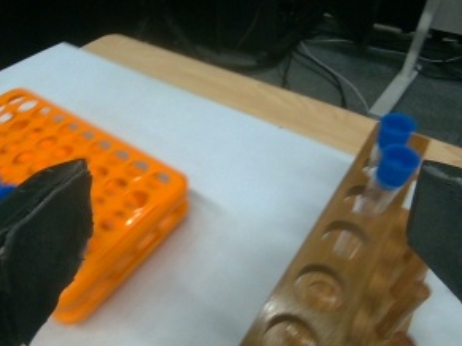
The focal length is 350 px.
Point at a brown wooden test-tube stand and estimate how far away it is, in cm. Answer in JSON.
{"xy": [351, 291], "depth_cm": 15.5}
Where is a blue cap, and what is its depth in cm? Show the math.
Position in the image: (400, 161)
Edges: (380, 183), (409, 147)
Apparent span = √((409 - 380)² + (183 - 147)²) = 46 px
Real span ≈ 2.1 cm
Distance from the camera = focal length × real span / apparent span = 350 × 2.1 / 46 = 16.0 cm
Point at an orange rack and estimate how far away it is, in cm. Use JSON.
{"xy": [21, 134], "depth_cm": 31.0}
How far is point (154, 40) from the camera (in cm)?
158.1
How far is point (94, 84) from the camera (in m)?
0.460
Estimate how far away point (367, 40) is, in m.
1.485
